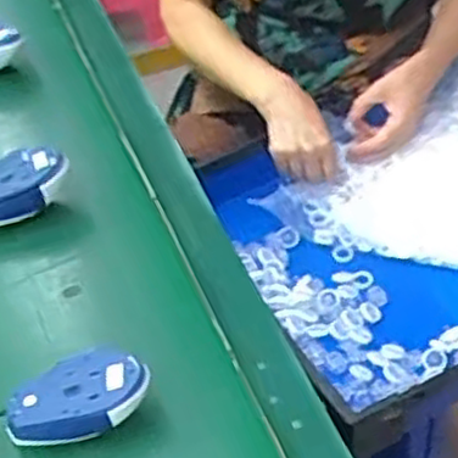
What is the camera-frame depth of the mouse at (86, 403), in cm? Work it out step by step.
Edges: (6, 430), (148, 368)
Actual span across the view ~ 12.9 cm
Apparent span = sqrt((148 - 6)**2 + (430 - 368)**2) = 155 px
Focal length ~ 850 px
Depth = focal length * actual span / apparent span = 850 * 12.9 / 155 = 70.7 cm
